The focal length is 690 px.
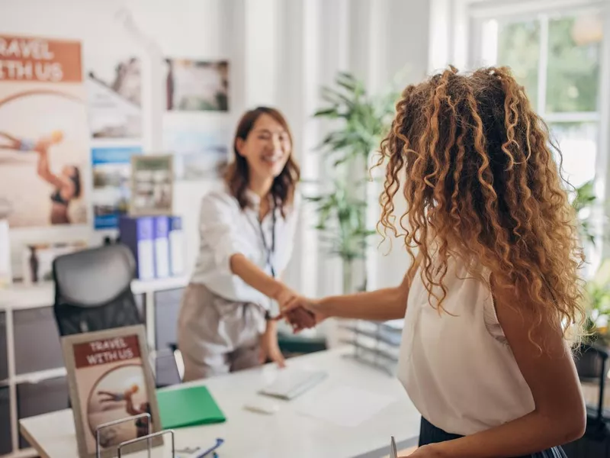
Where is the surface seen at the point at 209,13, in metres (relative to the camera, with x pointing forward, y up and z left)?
(4.07, 1.27, 0.57)

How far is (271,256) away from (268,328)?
28 centimetres

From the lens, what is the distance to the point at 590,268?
10.8 ft

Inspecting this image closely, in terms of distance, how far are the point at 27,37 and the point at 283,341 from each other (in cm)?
200

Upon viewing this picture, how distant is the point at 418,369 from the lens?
1443 mm

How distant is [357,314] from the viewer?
6.79 ft

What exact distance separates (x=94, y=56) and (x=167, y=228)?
3.32ft

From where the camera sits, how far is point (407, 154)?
1345 millimetres

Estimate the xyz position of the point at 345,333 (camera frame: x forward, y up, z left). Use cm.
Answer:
(398, -60, -24)

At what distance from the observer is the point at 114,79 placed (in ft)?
12.4

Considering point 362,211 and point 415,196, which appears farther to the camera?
point 362,211

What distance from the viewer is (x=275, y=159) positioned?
8.38 ft

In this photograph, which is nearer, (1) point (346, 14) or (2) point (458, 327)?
(2) point (458, 327)

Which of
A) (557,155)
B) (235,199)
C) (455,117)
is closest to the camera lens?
(455,117)

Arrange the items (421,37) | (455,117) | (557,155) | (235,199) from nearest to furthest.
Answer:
(455,117) < (557,155) < (235,199) < (421,37)

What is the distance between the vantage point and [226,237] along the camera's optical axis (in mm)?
2457

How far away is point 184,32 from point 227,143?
69 centimetres

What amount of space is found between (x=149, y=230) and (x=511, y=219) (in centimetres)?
260

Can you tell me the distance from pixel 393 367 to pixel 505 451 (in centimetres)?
101

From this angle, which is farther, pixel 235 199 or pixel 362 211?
pixel 362 211

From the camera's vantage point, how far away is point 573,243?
1.36 metres

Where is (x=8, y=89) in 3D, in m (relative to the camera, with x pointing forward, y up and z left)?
(3.45, 0.70, 1.49)

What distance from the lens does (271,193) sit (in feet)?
8.89
